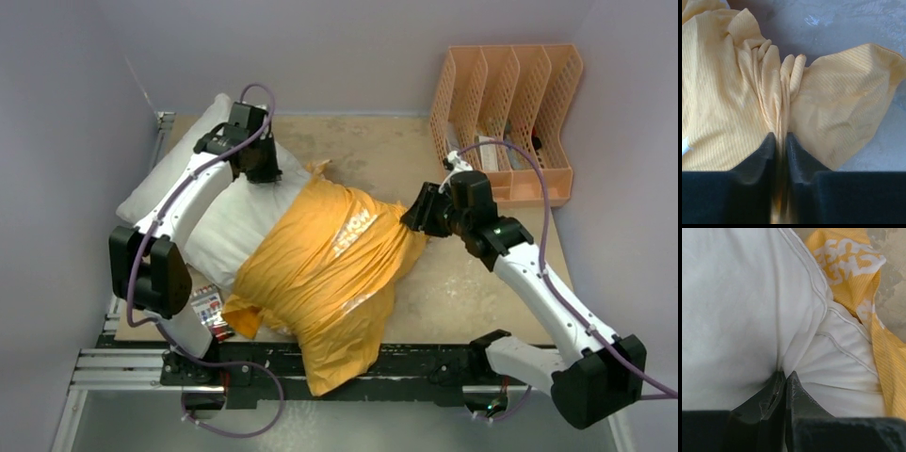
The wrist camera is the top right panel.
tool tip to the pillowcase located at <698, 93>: 7.6 cm
